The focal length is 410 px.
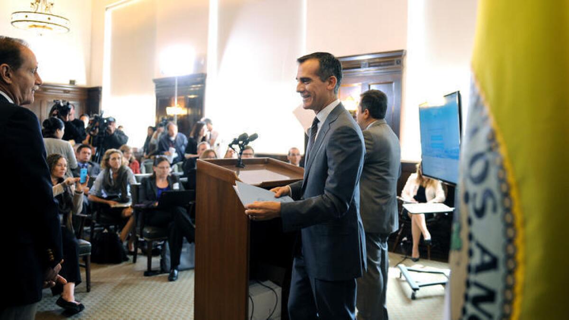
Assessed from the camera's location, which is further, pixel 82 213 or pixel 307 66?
pixel 82 213

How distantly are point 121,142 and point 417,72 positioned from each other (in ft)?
19.9

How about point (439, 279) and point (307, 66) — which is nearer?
point (307, 66)

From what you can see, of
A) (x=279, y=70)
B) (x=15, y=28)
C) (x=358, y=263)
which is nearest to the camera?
(x=358, y=263)

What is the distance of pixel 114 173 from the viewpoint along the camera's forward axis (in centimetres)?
499

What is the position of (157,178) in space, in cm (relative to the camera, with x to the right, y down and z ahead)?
(-145, 22, 464)

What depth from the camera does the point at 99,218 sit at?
476 centimetres

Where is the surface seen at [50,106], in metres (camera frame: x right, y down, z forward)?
(-7.34, -1.68, 12.71)

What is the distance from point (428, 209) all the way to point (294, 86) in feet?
17.0

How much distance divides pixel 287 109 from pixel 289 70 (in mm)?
755

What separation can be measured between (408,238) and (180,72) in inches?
278

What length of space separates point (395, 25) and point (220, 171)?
5116mm

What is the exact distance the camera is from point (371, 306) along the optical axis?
2508mm

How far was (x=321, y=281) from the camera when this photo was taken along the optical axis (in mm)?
1654

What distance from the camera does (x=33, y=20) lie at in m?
9.80

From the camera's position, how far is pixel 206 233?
238 cm

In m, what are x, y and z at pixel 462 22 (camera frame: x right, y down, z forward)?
(2.52, -1.94, 5.74)

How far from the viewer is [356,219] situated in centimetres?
170

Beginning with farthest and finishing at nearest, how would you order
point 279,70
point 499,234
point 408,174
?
1. point 279,70
2. point 408,174
3. point 499,234

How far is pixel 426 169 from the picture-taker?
3.19 metres

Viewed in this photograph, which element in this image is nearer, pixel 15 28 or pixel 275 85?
pixel 275 85

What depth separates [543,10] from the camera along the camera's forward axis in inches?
22.1

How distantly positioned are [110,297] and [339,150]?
2.93 m
